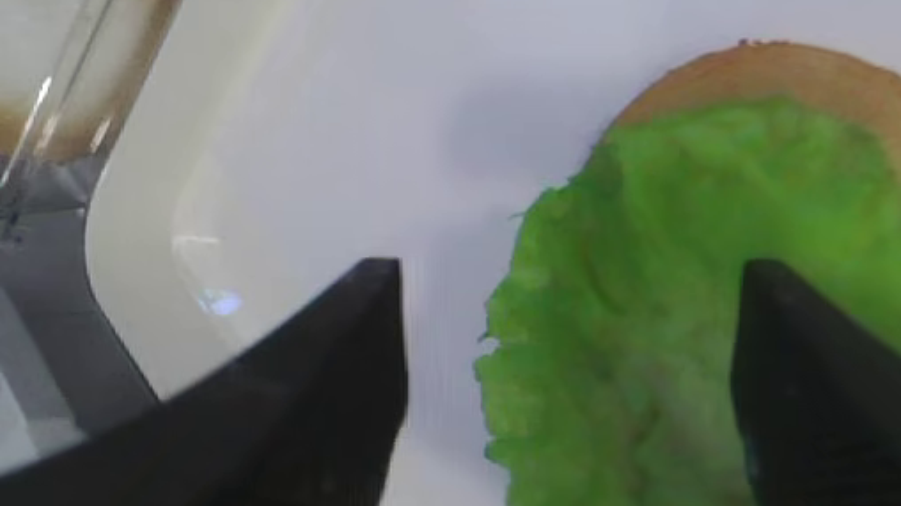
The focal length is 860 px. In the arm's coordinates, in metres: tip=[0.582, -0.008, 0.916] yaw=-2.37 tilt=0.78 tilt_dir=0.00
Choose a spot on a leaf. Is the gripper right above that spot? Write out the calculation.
Leaf: at (678, 297)
Going straight down, the gripper lands at: (725, 307)
Gap right in the picture ≈ -0.009 m
Gap up in the picture ≈ 0.002 m
Picture right, in the arm's axes = (cos(yaw), sin(yaw)) = (cos(-2.37), sin(-2.37)) = (-0.717, -0.697)
Picture up, in the arm's axes = (-sin(yaw), cos(yaw)) = (0.697, -0.717)
Move = gap right * picture right + gap up * picture up = -0.009 * (-0.717, -0.697) + 0.002 * (0.697, -0.717) = (0.008, 0.005) m
Target = tip + move = (0.582, -0.008) + (0.008, 0.005) = (0.590, -0.003) m
Length of the move = sqrt(0.008^2 + 0.005^2) = 0.009 m
Lined up (within 0.02 m)? 0.009 < 0.02, so yes
